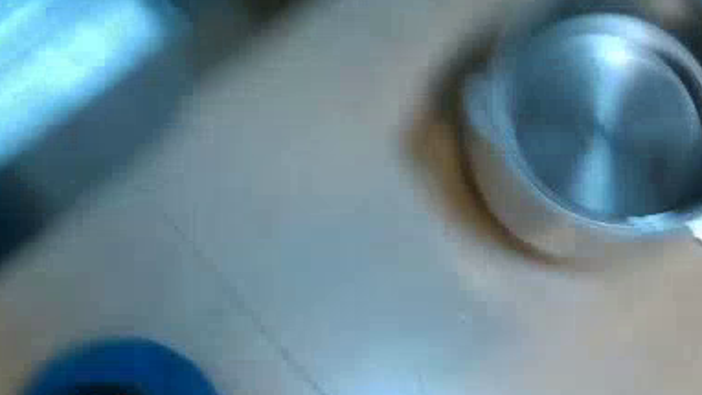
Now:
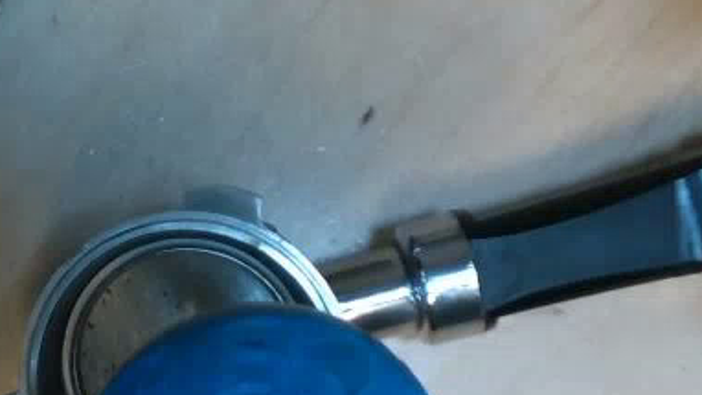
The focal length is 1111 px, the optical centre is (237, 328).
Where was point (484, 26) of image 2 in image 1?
out of view
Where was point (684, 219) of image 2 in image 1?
out of view
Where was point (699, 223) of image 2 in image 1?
out of view
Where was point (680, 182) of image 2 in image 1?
out of view
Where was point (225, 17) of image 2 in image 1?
out of view
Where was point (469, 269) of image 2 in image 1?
out of view
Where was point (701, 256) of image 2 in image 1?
out of view
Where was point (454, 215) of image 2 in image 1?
out of view
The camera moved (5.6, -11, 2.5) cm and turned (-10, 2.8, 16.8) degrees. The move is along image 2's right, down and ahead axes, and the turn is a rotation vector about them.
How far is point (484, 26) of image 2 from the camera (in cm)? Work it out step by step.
Match in image 1: out of view, so can't triangulate
Estimated depth: about 24.3 cm
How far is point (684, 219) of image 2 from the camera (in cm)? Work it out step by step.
Match in image 1: out of view, so can't triangulate
Estimated depth: about 22.1 cm
